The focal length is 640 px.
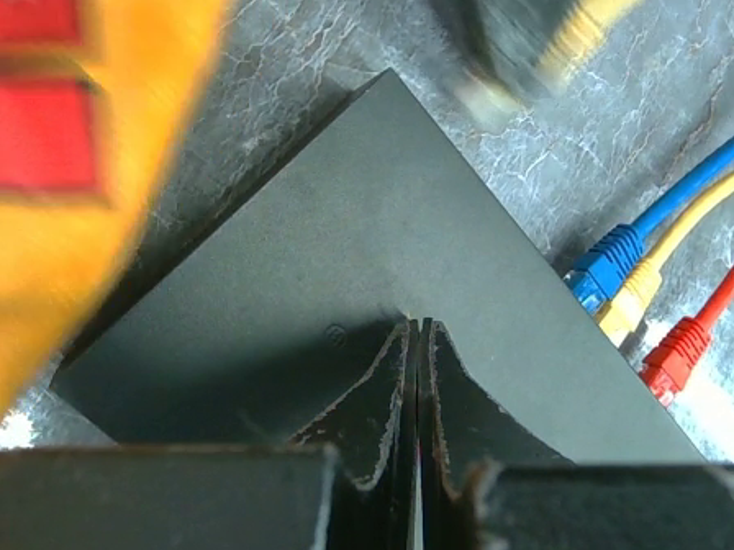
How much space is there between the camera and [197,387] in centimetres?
13.8

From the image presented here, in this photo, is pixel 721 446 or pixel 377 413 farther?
pixel 721 446

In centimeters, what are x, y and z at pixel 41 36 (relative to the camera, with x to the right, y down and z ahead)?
(-5.7, -4.2, 11.6)

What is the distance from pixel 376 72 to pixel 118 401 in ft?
0.346

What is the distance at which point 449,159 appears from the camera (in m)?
0.156

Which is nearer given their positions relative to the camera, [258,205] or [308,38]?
[258,205]

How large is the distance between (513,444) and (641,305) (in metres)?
0.132

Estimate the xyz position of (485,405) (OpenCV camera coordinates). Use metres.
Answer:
(0.018, 0.020, 0.096)

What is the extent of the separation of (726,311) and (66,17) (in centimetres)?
22.7

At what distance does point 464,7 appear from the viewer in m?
0.161

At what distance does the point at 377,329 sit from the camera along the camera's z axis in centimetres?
15.2

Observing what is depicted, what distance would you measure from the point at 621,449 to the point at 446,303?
0.238ft

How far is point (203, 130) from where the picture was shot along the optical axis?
0.161 meters

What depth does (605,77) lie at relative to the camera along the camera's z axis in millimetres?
205

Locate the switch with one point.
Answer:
(335,231)

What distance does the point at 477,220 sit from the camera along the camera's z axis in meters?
0.159

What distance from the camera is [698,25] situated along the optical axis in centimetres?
22.0

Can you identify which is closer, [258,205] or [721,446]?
[258,205]
